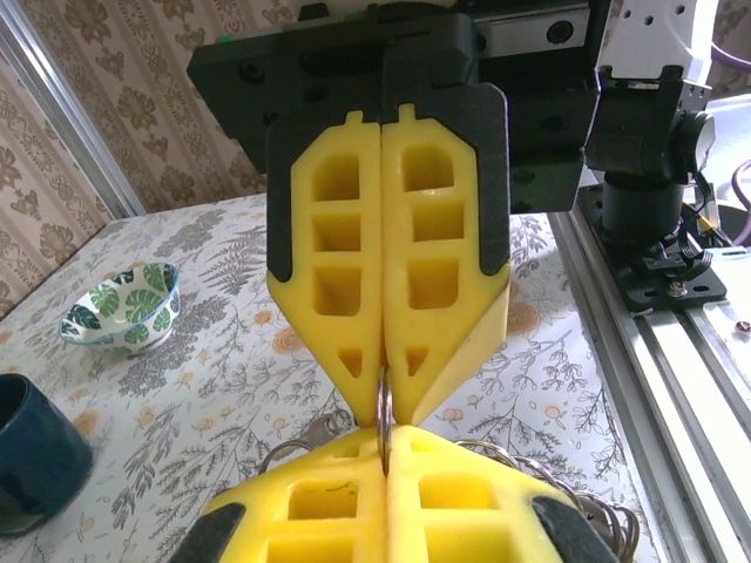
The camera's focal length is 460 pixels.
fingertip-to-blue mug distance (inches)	13
